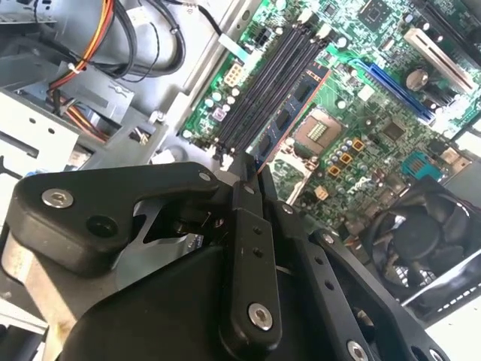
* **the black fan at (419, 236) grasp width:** 4 inches.
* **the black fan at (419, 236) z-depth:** 10 inches.
